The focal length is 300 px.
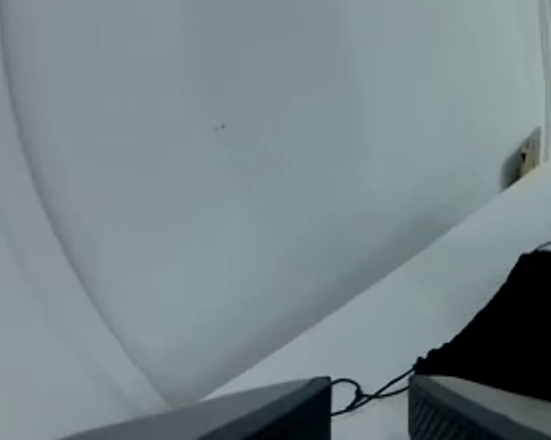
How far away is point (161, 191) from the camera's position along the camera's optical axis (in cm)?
27.7

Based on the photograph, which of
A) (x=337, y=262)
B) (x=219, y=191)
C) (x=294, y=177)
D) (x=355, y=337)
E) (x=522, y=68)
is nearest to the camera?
(x=355, y=337)

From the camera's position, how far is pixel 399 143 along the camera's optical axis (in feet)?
1.49

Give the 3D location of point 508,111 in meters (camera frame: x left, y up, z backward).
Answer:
(-0.739, 0.381, -0.754)

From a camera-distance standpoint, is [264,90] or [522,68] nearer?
[264,90]

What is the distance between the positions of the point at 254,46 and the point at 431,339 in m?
0.33

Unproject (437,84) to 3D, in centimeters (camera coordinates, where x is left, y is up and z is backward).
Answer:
(-29.3, 27.1, -48.9)

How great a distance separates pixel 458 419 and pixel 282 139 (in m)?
0.31

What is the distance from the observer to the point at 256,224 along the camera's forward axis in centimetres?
33.4

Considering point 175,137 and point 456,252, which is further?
point 456,252

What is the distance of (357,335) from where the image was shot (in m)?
0.26

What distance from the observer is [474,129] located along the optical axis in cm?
61.4

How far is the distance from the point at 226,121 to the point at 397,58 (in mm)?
305

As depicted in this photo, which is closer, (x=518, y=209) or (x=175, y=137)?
(x=175, y=137)

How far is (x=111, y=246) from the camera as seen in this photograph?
25.9 cm

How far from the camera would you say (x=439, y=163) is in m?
0.53

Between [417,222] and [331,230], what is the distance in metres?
0.22

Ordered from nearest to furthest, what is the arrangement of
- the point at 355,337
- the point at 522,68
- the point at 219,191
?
1. the point at 355,337
2. the point at 219,191
3. the point at 522,68

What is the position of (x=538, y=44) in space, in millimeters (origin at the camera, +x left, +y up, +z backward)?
(-1182, 903, -951)

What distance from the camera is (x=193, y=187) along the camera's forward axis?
29.2cm

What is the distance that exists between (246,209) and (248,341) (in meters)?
0.15

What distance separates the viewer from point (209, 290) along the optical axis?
31.3 cm

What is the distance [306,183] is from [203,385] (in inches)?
10.16
